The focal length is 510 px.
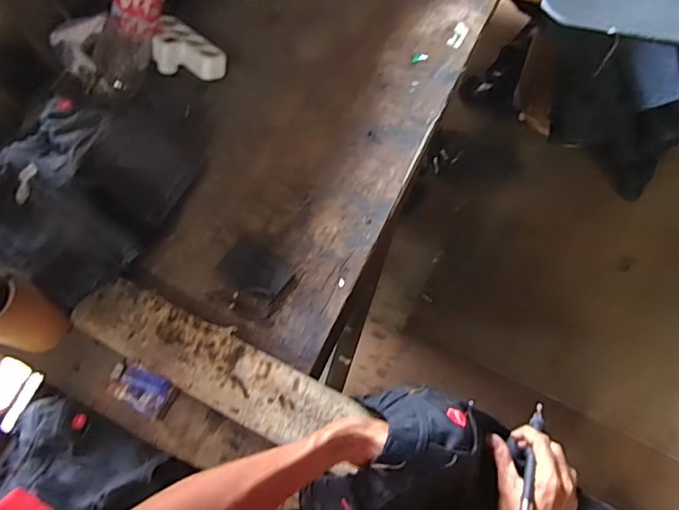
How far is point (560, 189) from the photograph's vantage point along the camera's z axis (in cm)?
154.4

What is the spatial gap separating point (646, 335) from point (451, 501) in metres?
1.27

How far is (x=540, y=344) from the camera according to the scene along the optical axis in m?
1.51

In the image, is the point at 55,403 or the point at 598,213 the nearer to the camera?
the point at 55,403

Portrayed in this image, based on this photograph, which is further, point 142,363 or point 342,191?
point 342,191

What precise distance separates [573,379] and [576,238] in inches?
16.68

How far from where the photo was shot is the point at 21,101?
88.9 centimetres

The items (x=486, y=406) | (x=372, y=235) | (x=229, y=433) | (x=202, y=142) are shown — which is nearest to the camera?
(x=229, y=433)

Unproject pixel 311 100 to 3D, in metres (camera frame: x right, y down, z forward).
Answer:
(-0.052, -0.291, 0.957)

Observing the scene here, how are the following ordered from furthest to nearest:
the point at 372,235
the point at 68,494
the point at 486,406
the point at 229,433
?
the point at 486,406
the point at 68,494
the point at 372,235
the point at 229,433

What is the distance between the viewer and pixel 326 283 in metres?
0.80

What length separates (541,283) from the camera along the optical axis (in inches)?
59.87

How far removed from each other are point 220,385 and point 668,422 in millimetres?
1397

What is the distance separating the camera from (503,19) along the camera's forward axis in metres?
1.86

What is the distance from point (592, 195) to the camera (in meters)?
1.57

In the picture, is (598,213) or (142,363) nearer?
(142,363)

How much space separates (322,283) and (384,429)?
0.29 m

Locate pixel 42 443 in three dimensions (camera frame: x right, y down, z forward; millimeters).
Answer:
(-622, 395, 1067)

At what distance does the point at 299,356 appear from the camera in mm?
749

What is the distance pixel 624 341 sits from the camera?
60.22 inches

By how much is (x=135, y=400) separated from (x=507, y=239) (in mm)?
1150

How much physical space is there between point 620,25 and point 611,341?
994 mm

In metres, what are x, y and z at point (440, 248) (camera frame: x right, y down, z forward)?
(0.341, -0.022, 1.695)
